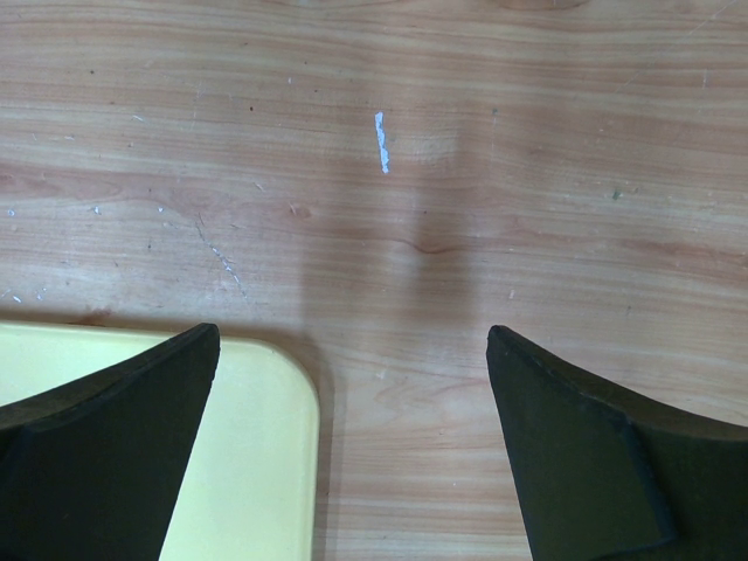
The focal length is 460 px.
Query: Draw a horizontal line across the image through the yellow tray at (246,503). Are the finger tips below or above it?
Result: Above.
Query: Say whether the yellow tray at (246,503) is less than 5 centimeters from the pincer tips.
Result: No.
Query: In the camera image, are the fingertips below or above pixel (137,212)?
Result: Below.
